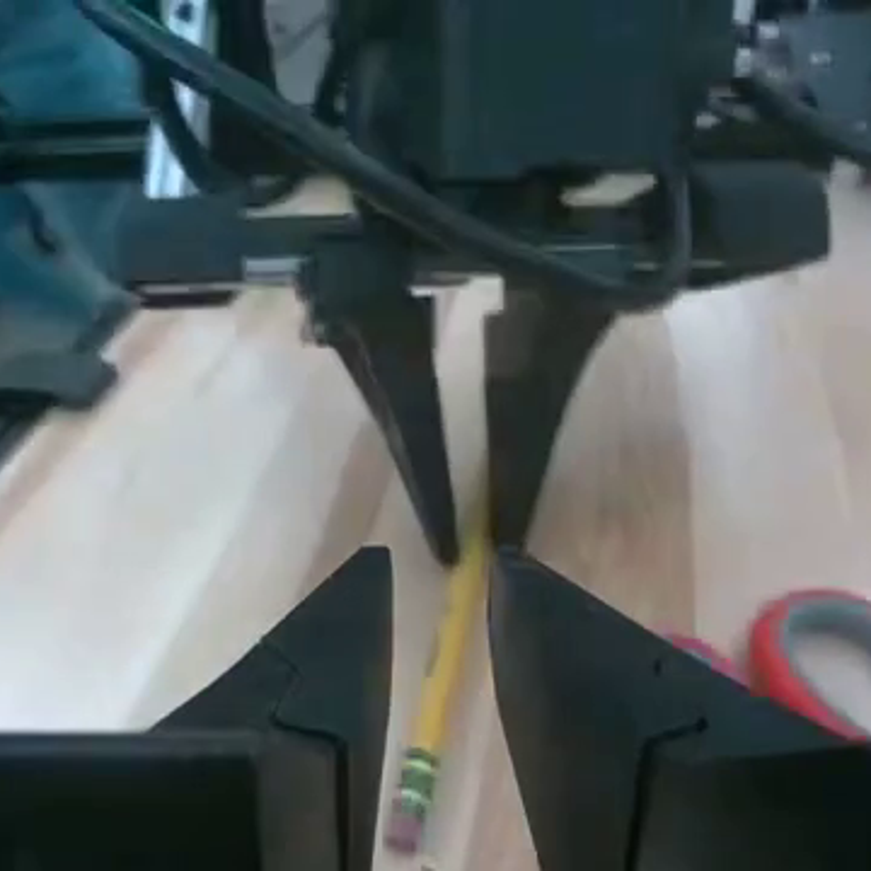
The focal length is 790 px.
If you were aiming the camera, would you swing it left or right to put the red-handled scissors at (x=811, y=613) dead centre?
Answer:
Right
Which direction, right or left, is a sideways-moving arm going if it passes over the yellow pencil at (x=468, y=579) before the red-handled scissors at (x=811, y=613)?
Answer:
Right
